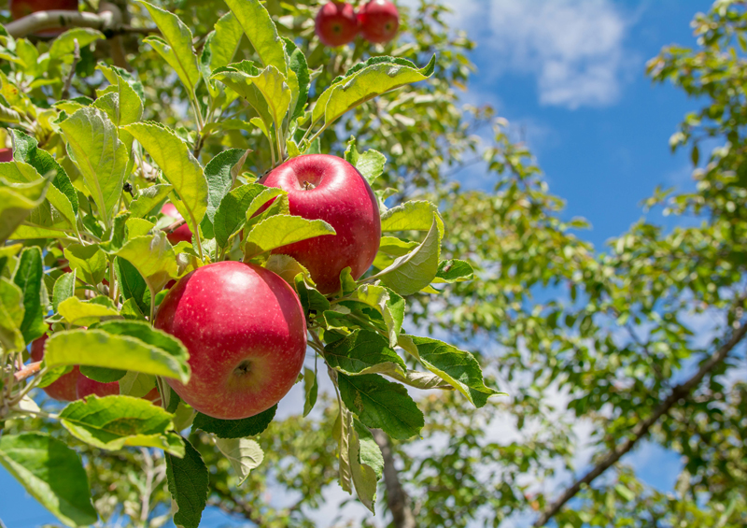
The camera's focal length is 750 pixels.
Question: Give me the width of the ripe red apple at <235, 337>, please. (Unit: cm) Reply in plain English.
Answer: The ripe red apple at <235, 337> measures 7.0 cm across.

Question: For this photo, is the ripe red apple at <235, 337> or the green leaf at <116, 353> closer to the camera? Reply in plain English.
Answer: Between the green leaf at <116, 353> and the ripe red apple at <235, 337>, the nearer to the camera turns out to be the green leaf.

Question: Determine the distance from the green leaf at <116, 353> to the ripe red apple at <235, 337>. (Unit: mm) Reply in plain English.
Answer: Measured point to point, the green leaf at <116, 353> and the ripe red apple at <235, 337> are 109 mm apart.

